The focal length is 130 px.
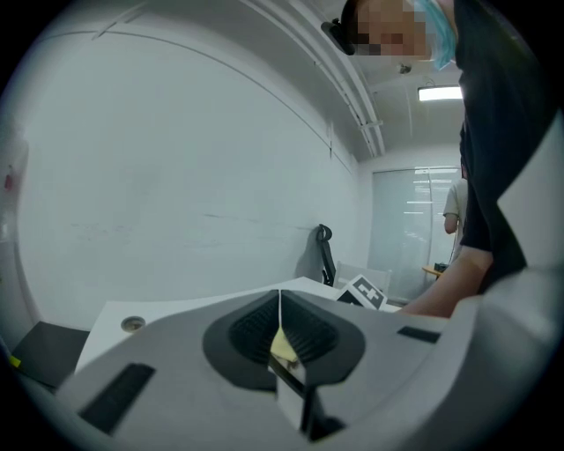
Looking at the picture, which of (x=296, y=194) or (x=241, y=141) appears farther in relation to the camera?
(x=296, y=194)

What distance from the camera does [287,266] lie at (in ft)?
3.53

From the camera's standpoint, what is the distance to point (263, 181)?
2.874ft

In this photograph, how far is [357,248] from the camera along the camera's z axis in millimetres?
2306

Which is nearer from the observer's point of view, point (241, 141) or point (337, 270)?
point (241, 141)

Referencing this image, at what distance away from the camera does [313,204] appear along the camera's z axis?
1.29 meters

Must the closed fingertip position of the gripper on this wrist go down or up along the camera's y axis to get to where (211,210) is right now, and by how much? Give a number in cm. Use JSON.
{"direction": "up", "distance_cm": 13.2}

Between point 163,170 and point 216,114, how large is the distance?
0.45m

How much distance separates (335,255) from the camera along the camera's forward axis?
1.69 meters

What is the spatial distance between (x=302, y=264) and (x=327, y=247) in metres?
0.38

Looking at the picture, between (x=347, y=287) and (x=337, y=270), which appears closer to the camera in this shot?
(x=347, y=287)

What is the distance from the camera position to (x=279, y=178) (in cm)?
97.2

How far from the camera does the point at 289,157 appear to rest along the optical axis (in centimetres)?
103.3

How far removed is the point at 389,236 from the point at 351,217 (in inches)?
32.72

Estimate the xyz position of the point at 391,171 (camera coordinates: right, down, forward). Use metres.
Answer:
(2.064, -1.027, 1.985)

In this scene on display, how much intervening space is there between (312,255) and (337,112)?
2391mm

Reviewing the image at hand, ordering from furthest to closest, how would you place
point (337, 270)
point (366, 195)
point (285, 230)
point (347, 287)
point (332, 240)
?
point (366, 195) > point (332, 240) > point (285, 230) > point (337, 270) > point (347, 287)

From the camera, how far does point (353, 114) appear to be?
139.1cm

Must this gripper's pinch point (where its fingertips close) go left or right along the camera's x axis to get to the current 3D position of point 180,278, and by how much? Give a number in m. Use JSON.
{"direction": "left", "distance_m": 0.515}

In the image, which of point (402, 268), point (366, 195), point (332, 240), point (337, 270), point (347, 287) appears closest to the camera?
point (347, 287)

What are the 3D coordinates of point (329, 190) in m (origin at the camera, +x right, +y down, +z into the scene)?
(0.561, -0.418, 1.506)

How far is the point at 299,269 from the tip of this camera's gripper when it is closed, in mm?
1142

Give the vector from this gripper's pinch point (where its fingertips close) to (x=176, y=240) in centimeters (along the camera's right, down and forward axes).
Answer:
(-51.0, 1.5, 42.9)

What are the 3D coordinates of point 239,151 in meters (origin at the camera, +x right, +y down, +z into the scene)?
(-0.262, -0.455, 0.737)

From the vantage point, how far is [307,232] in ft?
4.07

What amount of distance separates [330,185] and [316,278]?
112.0cm

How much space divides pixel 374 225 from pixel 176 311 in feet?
9.04
